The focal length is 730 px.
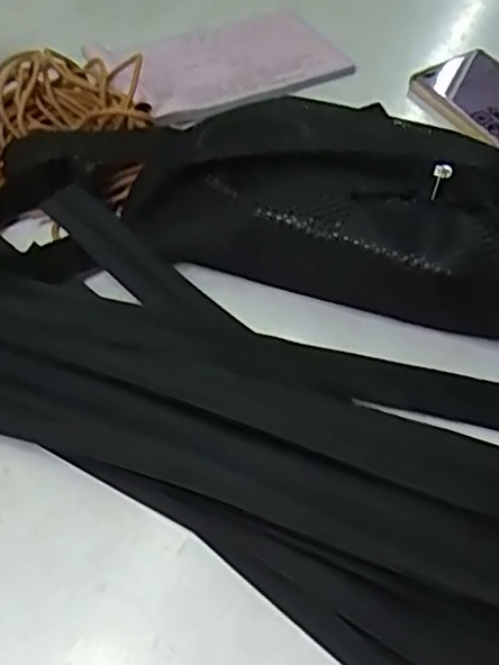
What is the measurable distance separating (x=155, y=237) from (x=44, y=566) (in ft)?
0.636

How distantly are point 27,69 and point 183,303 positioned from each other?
23.2 cm

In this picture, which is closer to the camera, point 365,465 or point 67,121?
point 365,465

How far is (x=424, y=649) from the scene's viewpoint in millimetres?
306

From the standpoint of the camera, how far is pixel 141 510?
35.5cm

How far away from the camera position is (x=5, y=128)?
0.493 meters

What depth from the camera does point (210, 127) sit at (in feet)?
1.539

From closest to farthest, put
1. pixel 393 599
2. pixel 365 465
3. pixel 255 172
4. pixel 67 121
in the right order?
pixel 393 599 < pixel 365 465 < pixel 255 172 < pixel 67 121

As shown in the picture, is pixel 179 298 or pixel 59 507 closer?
pixel 59 507

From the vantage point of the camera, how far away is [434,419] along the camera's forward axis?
1.233ft

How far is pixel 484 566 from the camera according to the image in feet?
1.064

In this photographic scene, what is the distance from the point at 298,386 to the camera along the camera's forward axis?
0.379 metres

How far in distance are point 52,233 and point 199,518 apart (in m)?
0.213

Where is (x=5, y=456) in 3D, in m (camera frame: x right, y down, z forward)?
(-0.122, 0.062, 0.373)

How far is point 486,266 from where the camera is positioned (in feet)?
1.242

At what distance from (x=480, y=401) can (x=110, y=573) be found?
0.673 ft

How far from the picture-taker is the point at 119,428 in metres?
0.366

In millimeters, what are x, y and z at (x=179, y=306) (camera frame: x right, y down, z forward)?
(-40, -16, 421)

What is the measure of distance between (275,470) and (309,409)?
3.7 centimetres

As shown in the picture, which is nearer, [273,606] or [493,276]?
[273,606]

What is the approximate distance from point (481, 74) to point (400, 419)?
0.315 metres

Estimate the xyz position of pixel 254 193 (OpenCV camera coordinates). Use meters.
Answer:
(0.003, -0.082, 0.424)

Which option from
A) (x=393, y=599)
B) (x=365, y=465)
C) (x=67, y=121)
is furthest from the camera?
(x=67, y=121)
